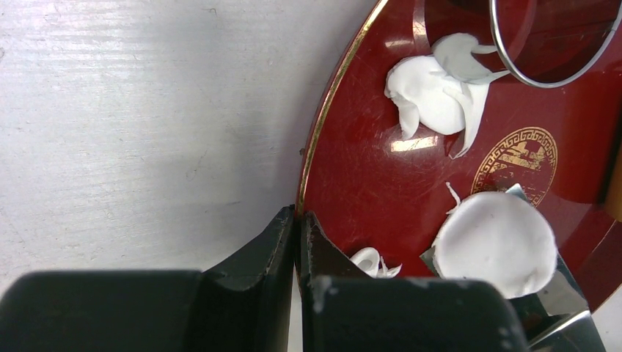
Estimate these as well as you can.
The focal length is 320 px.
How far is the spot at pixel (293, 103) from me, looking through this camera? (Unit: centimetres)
13.8 centimetres
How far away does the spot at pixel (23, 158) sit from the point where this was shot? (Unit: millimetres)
113 millimetres
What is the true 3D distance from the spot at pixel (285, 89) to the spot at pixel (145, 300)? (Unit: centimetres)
11.6 centimetres
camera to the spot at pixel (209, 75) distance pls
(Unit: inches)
4.9 inches
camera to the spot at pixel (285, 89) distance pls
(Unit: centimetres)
13.5 centimetres
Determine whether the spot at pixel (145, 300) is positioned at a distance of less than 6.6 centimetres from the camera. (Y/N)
Y
